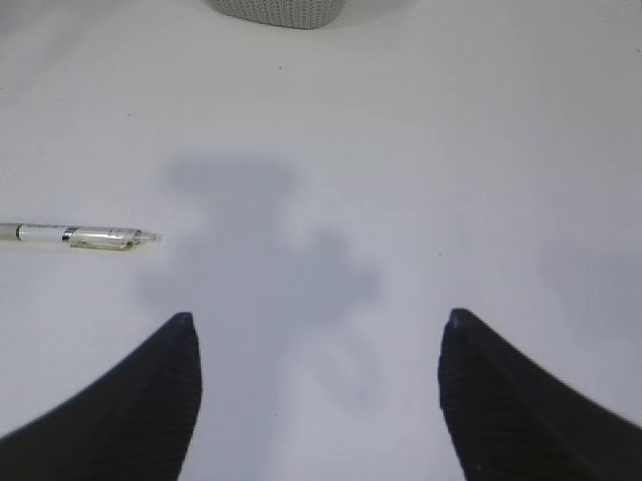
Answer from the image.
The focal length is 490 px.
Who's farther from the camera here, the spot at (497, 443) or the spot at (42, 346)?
spot at (42, 346)
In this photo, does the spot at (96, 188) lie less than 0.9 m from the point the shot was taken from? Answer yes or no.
Yes.
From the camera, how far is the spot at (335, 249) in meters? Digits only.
0.367
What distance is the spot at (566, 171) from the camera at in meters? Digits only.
0.392
